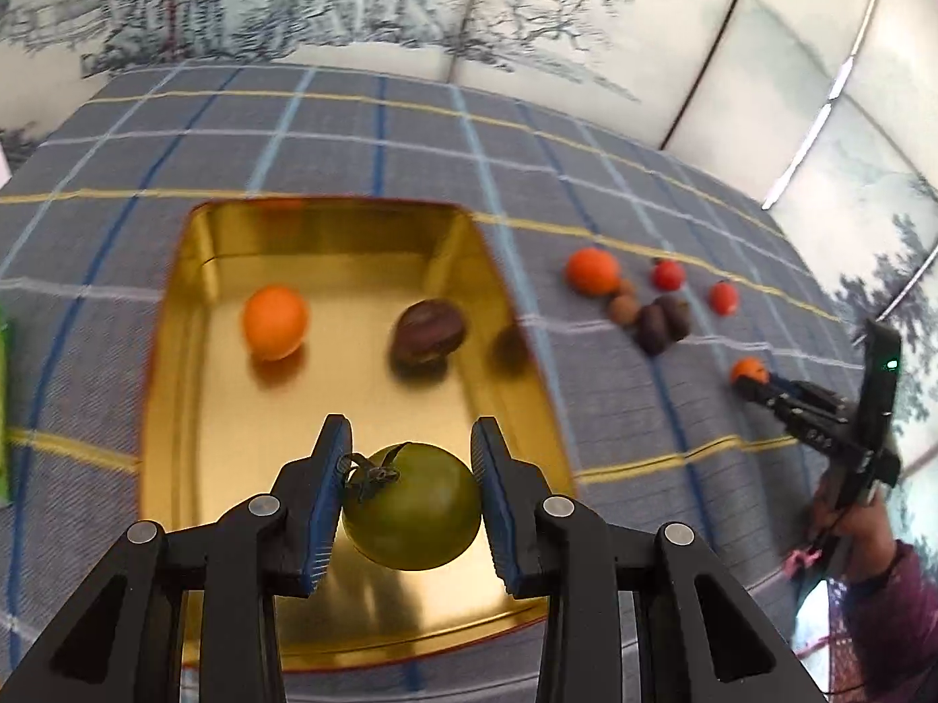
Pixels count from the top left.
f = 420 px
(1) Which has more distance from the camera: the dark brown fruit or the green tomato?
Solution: The dark brown fruit.
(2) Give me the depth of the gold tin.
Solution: 20.5 cm.
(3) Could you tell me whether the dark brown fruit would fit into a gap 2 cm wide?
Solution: Nope.
